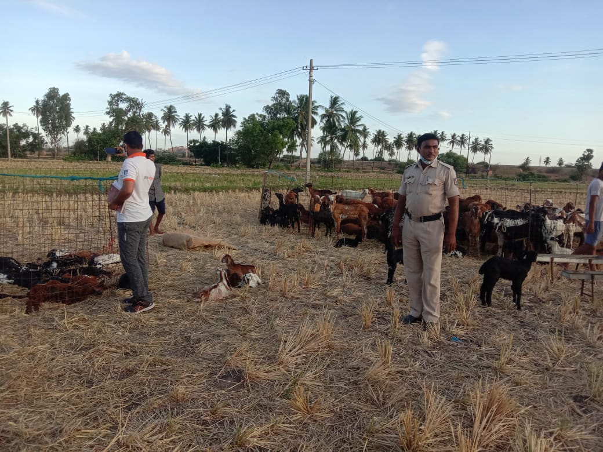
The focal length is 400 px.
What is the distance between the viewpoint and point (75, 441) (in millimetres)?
2770

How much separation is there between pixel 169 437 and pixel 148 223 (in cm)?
288

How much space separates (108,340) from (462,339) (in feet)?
12.9

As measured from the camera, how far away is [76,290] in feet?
17.8

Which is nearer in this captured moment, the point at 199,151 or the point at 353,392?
the point at 353,392

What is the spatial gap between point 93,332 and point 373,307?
11.3 ft

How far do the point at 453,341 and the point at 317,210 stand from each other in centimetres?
646

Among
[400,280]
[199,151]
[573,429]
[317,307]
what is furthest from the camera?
[199,151]

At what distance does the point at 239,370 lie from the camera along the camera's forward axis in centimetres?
382

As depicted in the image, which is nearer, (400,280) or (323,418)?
(323,418)

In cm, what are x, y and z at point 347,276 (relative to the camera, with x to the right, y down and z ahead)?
(79, 87, 686)

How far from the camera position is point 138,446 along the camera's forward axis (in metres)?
2.74

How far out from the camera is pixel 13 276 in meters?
5.80

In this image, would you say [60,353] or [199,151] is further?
[199,151]

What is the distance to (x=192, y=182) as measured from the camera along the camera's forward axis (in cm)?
2606

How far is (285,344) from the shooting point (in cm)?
430

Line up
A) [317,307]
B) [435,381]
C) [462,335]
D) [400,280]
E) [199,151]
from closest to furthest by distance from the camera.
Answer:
[435,381] → [462,335] → [317,307] → [400,280] → [199,151]

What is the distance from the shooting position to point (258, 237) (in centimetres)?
1033

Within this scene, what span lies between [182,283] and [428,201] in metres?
4.03

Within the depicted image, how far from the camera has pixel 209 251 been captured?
28.2 ft

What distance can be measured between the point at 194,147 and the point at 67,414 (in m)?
66.2

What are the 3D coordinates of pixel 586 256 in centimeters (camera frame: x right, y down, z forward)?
(423, 45, 594)

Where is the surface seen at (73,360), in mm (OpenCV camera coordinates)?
(-2202, 1295, 3863)
